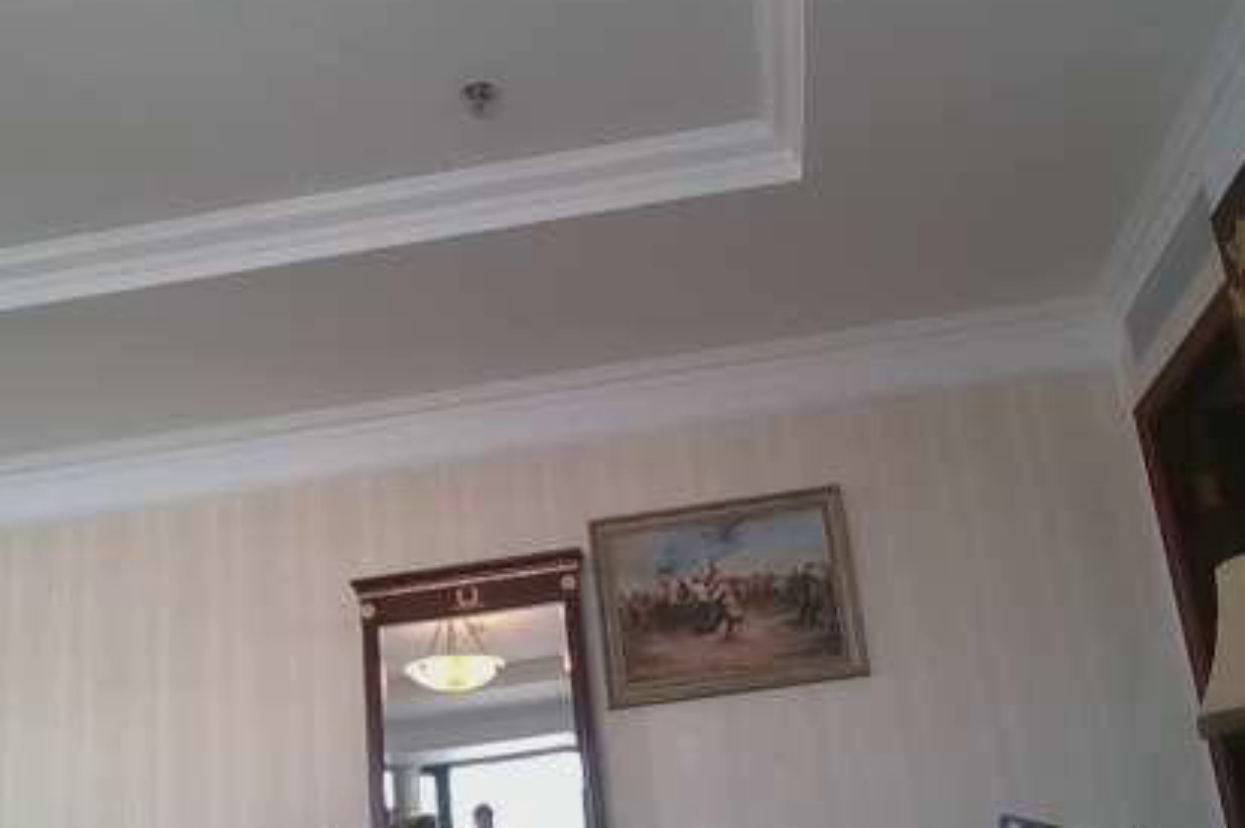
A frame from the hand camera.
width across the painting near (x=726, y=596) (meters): 0.77
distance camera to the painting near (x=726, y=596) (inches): 144
